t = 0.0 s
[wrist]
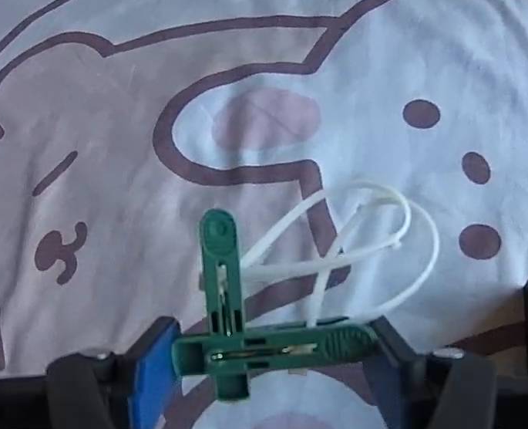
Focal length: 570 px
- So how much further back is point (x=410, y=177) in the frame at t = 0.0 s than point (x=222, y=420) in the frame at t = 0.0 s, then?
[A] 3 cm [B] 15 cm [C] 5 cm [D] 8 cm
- C
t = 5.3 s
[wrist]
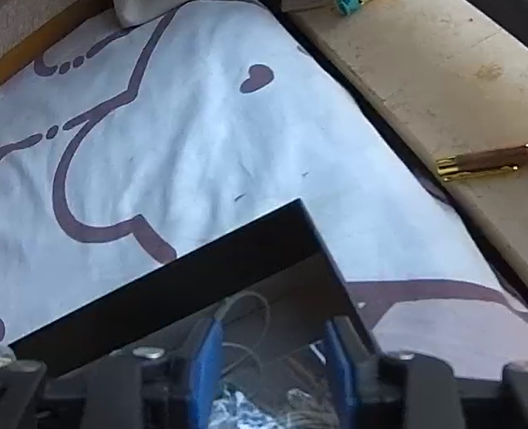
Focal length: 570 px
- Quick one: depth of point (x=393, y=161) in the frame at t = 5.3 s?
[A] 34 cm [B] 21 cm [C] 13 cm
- A
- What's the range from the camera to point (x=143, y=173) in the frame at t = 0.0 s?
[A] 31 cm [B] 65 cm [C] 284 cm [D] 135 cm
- A
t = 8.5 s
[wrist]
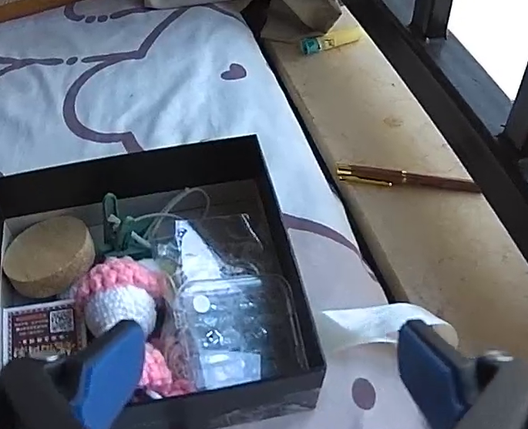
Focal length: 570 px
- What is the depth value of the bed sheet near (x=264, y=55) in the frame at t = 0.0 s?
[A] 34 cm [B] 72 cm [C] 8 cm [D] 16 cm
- A
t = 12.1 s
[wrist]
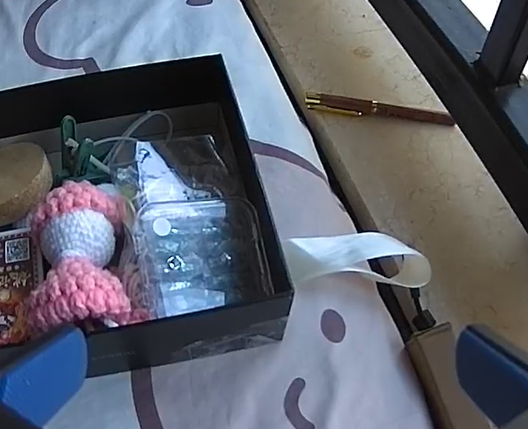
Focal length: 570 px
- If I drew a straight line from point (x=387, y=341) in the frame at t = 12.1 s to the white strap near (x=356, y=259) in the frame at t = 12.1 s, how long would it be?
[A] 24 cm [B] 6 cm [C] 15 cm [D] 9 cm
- B
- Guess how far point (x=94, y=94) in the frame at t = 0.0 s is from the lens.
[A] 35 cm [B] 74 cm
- A
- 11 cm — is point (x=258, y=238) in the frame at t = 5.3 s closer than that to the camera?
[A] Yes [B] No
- B
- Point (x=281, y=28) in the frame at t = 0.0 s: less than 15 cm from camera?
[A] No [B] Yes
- A
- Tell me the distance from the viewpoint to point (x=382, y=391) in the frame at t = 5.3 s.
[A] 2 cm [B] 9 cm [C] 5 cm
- B
